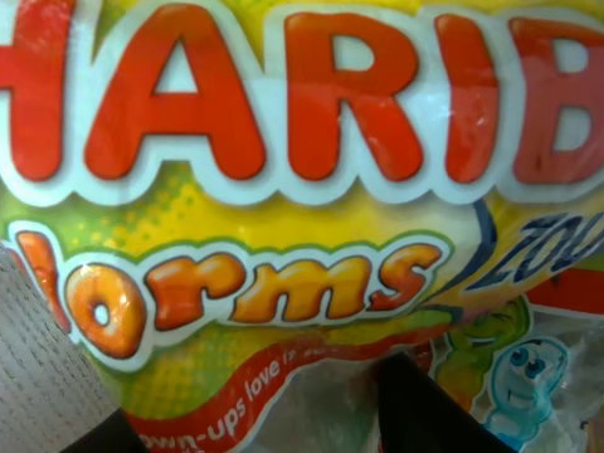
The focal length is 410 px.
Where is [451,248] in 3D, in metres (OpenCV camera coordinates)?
(0.020, 0.003, 0.056)

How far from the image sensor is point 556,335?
3.21 inches

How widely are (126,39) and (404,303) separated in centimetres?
5.1

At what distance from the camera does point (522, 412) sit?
84mm

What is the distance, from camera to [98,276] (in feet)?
0.16

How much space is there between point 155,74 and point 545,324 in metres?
0.08

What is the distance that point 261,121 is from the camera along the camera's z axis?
4.7 centimetres

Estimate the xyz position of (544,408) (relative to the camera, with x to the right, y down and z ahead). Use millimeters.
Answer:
(49, 37, 84)

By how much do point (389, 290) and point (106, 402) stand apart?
0.10 m

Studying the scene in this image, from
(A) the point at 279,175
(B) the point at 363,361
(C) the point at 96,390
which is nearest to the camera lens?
(A) the point at 279,175

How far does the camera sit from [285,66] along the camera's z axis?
4.8 cm

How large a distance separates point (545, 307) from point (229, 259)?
0.07 m

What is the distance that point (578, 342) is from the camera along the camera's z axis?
0.08 m

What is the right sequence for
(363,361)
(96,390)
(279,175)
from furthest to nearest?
(96,390) → (363,361) → (279,175)

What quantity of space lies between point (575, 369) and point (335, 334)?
5.5 centimetres

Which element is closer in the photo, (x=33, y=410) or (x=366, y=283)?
(x=366, y=283)

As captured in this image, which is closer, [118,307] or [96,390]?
[118,307]

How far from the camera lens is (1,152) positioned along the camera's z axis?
0.05 m

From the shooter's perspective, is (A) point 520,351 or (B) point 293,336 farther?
(A) point 520,351

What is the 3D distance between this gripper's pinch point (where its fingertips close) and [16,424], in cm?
9.1

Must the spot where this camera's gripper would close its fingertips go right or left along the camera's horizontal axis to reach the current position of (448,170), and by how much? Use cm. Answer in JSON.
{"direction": "right", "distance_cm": 2.2}

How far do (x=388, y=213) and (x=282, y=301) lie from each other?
18 mm

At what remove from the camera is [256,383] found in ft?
0.20

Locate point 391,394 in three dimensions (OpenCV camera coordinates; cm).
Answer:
(1.7, 3.2, 7.7)

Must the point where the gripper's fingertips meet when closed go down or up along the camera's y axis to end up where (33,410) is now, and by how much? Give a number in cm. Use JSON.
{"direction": "down", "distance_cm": 2.1}

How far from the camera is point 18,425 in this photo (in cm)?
12.1

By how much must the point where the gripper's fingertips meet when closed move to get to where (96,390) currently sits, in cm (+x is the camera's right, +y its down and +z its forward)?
(-5.5, 1.3, 1.9)
